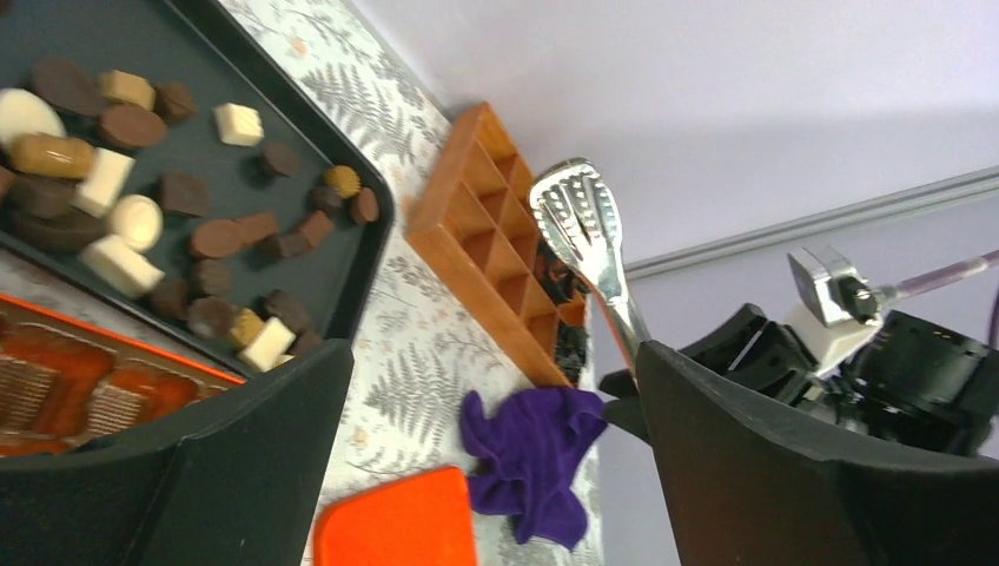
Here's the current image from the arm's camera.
- When listing objects in order starting from the image's right edge, does the orange lid come after or before the gripper?
- after
- Would the shallow black plastic tray located at (167,40) get closer to the centre if the camera's view shifted left?
- yes
